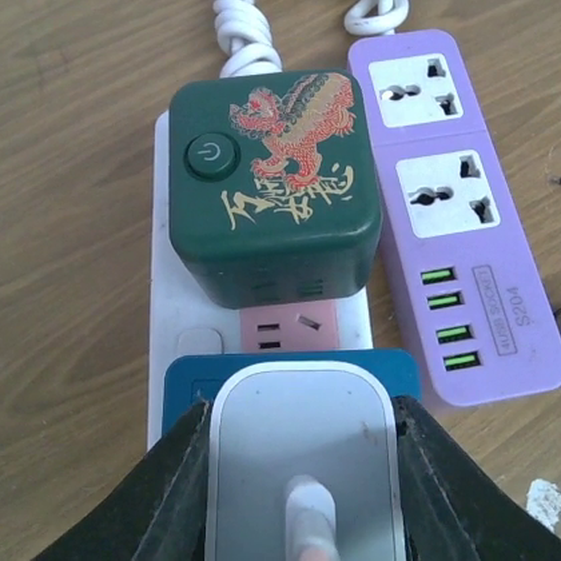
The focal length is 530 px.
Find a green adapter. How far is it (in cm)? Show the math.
Position in the image: (275, 206)
Edge pixels: (169, 199), (375, 178)
Apparent span = sqrt((375 - 169)^2 + (199 - 178)^2) = 207 px
Real span: about 5.4 cm
Depth = focal length * real span / apparent span = 530 * 5.4 / 207 = 13.8 cm
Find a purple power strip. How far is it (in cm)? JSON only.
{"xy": [478, 326], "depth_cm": 18.2}
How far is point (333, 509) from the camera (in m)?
0.077
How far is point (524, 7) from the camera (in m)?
0.275
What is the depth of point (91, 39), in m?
0.269
